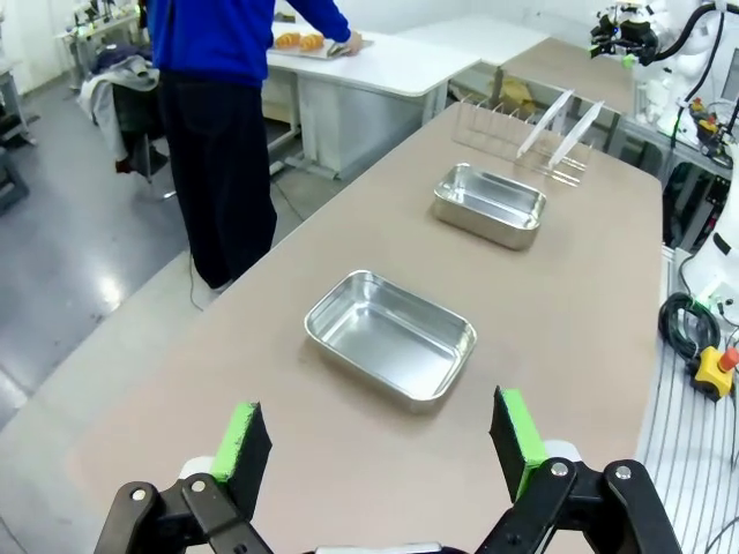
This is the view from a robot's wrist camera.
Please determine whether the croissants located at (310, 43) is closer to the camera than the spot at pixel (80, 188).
yep

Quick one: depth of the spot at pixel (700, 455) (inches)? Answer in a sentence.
The distance between the lens and the spot at pixel (700, 455) is 21.0 inches.

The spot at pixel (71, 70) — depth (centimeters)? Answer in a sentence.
The range from the camera to the spot at pixel (71, 70) is 378.5 centimeters.

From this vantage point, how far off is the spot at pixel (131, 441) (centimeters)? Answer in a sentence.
From the viewpoint of this photo, the spot at pixel (131, 441) is 41.9 centimeters away.

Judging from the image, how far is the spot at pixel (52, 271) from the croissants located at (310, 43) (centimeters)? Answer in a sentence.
The 3D distance between the spot at pixel (52, 271) and the croissants located at (310, 43) comes to 179.1 centimeters.

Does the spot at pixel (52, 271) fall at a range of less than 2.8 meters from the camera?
yep

